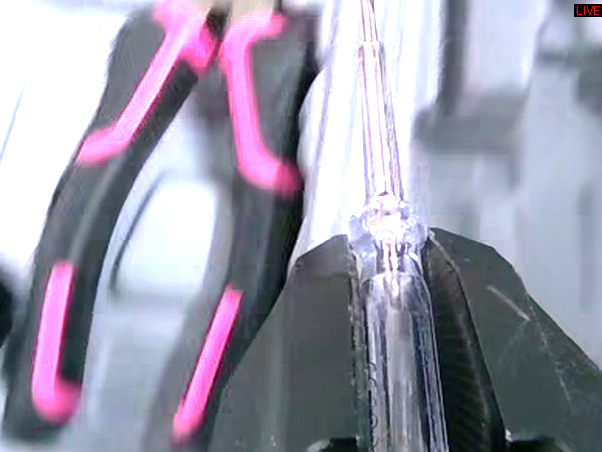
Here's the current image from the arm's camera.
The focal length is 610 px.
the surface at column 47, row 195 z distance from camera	13.6 centimetres
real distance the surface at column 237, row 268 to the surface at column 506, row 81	7.6 centimetres
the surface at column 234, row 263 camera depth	12.8 centimetres
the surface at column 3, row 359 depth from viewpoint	13.4 centimetres
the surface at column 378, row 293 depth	8.8 centimetres
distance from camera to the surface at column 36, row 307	12.8 centimetres
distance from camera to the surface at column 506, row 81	13.9 centimetres
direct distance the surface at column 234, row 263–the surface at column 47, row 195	4.5 centimetres
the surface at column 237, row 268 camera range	12.7 centimetres
